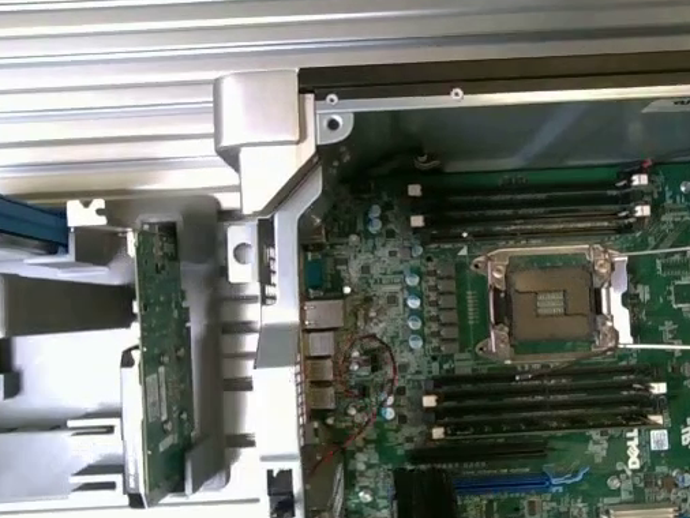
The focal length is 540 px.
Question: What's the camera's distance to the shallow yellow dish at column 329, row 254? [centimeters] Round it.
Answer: Shallow yellow dish not visible

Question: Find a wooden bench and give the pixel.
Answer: Not in frame

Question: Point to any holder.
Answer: column 22, row 318

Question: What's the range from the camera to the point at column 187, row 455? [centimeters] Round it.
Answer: ~33 cm

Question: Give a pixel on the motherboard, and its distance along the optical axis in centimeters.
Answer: column 377, row 291, 36 cm

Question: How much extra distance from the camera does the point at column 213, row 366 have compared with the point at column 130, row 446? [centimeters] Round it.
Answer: ~8 cm

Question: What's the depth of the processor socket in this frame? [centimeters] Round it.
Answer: ~35 cm

